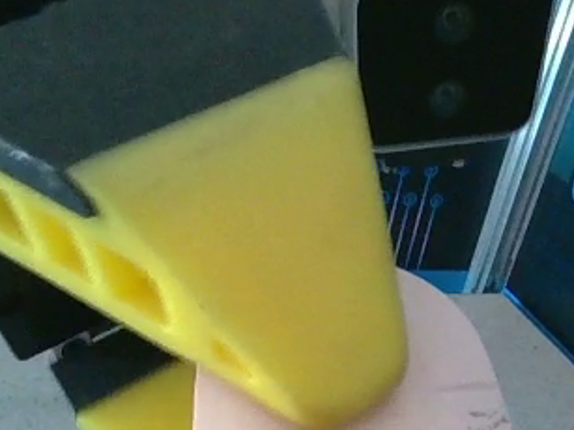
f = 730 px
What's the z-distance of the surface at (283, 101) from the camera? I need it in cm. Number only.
8.2
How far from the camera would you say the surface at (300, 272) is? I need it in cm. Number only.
8.0
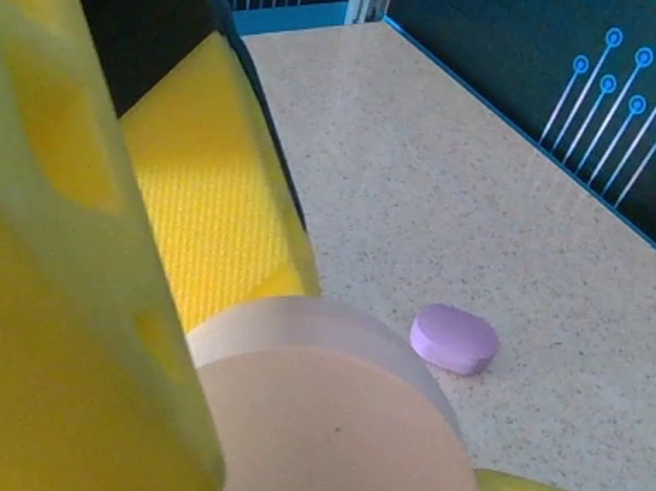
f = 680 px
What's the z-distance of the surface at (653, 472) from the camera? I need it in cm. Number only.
44.7
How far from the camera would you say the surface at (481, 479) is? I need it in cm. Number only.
8.3
